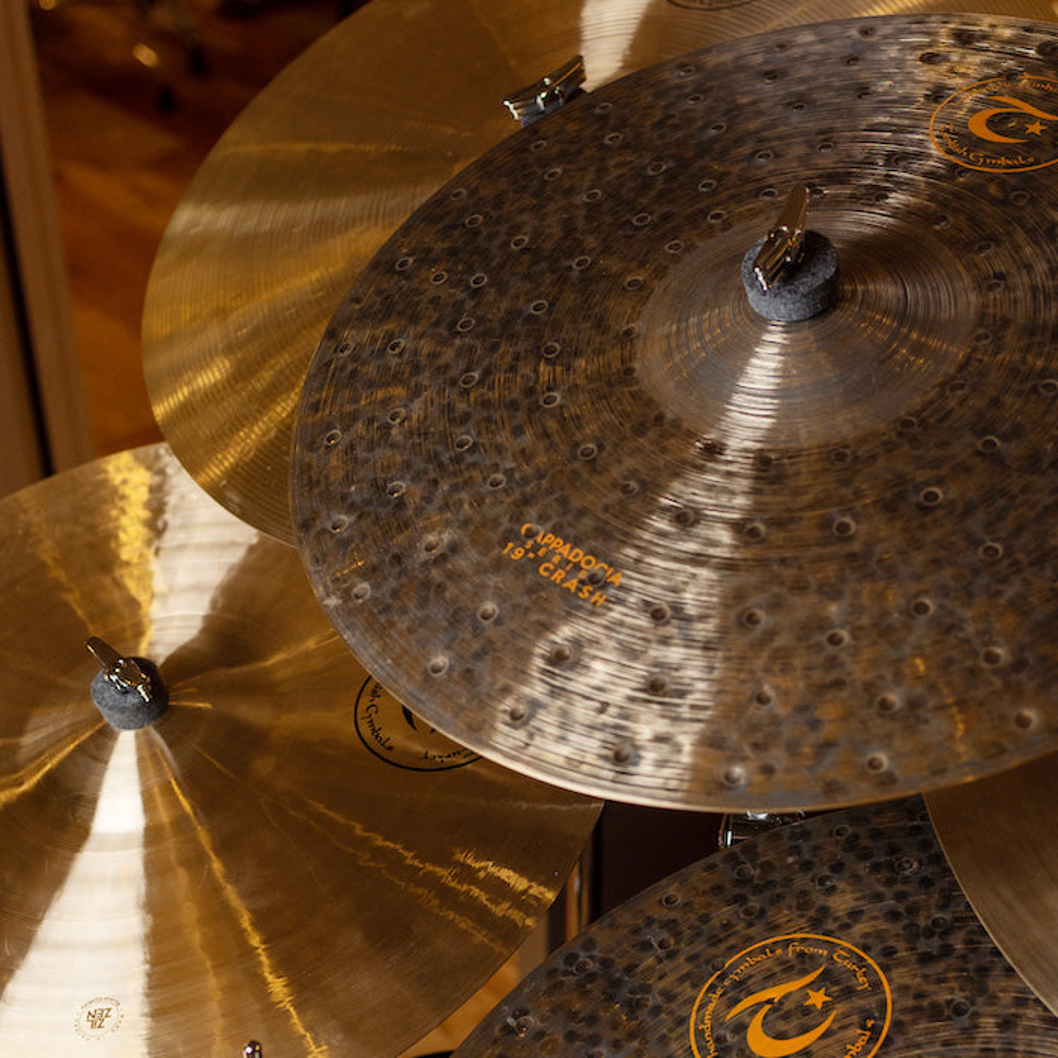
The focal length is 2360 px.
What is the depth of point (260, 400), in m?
1.103
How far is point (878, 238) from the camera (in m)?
0.914
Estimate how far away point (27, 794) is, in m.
1.091
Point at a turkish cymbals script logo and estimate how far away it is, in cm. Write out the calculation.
Pixel: (791, 1018)
Endpoints: (693, 1051), (887, 985)
Span in pixels = sqrt((887 - 693)^2 + (1051 - 985)^2) = 205 px
Actual span: about 8.0 cm
Depth = focal length * actual span / span in pixels = 2360 * 8.0 / 205 = 92.1 cm
